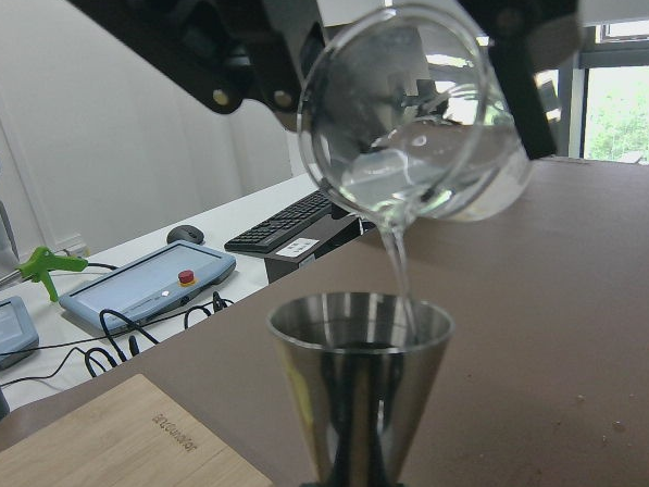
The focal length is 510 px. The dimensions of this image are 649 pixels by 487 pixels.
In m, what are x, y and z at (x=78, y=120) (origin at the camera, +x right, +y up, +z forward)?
(-1.138, 0.572, 2.320)

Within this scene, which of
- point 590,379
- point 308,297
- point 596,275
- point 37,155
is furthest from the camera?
point 37,155

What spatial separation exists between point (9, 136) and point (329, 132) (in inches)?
96.67

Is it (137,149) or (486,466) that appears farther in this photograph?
(137,149)

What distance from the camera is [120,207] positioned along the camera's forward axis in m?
2.544

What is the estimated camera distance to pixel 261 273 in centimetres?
103.7

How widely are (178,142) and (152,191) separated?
300 mm

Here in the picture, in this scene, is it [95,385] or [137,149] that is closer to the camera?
[95,385]

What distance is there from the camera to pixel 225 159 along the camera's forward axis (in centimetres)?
254.9

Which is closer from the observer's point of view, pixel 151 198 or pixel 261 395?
pixel 261 395

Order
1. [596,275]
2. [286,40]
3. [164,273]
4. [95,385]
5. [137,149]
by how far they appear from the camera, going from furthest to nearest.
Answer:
[137,149] → [164,273] → [596,275] → [95,385] → [286,40]

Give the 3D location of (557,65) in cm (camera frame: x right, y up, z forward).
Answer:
(5.0, 3.8, 10.9)

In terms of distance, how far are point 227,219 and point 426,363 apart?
4.177ft

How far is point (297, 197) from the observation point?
1.457 metres

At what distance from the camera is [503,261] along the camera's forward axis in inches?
29.18

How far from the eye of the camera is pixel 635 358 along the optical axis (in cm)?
51.6

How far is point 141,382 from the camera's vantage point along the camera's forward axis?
55.4cm

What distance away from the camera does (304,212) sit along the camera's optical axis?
125.4 centimetres

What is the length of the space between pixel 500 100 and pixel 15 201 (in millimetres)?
2509

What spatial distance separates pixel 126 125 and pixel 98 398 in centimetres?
221.7

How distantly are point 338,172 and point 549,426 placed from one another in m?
0.413

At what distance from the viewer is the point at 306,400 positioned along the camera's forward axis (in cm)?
12.8

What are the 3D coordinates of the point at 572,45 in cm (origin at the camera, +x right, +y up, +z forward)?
(5.0, 4.0, 10.3)
